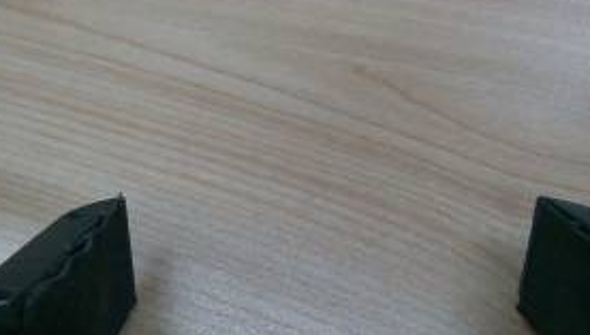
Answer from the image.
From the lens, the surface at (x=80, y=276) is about 67 mm away.
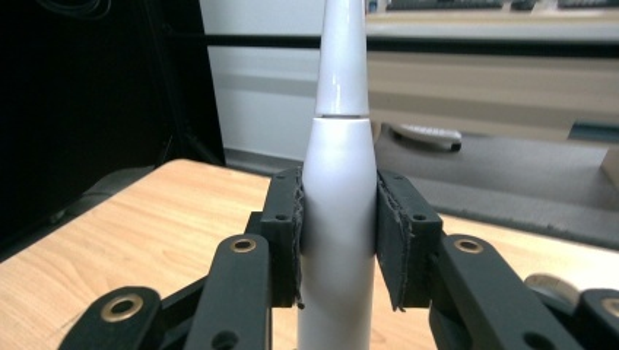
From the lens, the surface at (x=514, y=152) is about 1790 mm away.
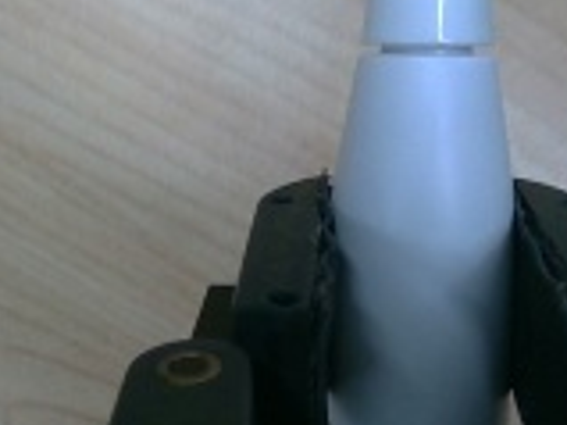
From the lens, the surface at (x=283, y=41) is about 156 mm away.
